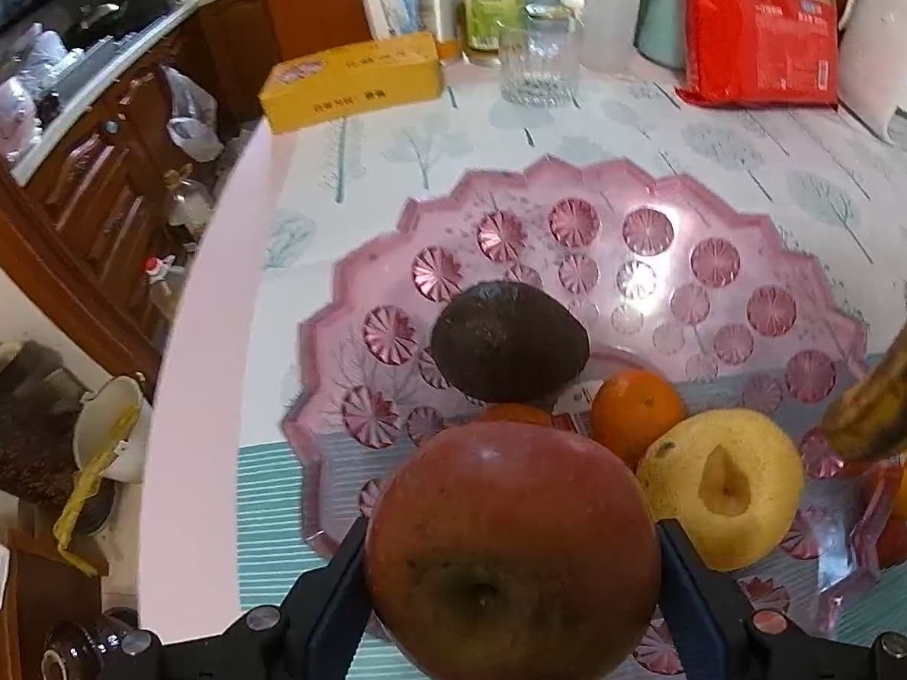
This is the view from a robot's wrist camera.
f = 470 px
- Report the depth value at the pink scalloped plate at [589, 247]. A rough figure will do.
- 26 centimetres
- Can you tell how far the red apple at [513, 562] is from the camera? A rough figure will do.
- 8 centimetres
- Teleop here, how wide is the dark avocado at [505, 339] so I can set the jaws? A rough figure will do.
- 7 centimetres
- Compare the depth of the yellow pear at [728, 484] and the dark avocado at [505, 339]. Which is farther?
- the dark avocado
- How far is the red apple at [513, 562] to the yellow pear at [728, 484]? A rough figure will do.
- 12 centimetres
